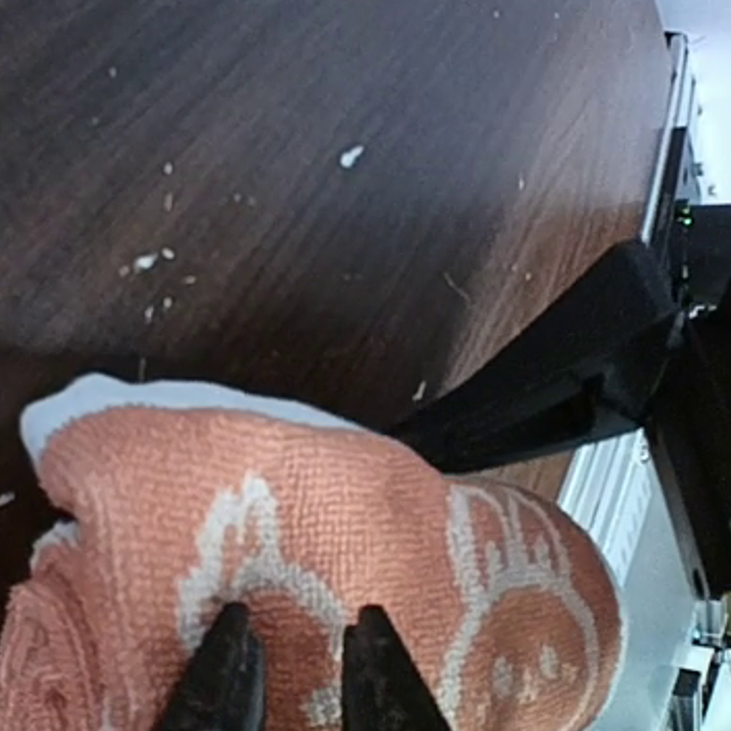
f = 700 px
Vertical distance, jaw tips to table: 1.4 inches.
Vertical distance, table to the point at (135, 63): 0.0 inches.
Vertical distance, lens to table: 3.8 inches.
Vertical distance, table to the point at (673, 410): 2.5 inches.
